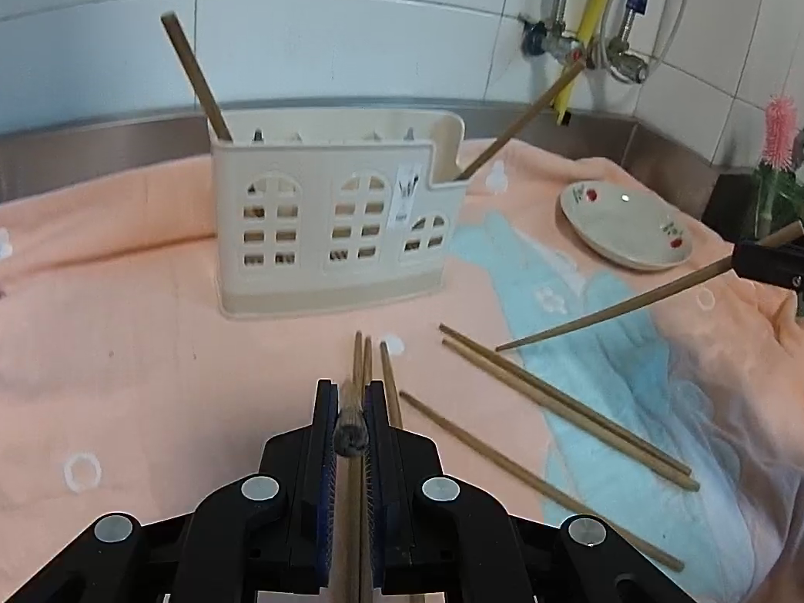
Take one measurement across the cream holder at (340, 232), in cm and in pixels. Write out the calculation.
True size ~ 15.4 cm
Edges: (336, 110), (347, 308)
Size in pixels = sqrt((347 - 336)**2 + (308 - 110)**2) = 198 px
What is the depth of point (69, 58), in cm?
32.6
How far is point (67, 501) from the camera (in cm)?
21.4
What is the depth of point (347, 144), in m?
0.29
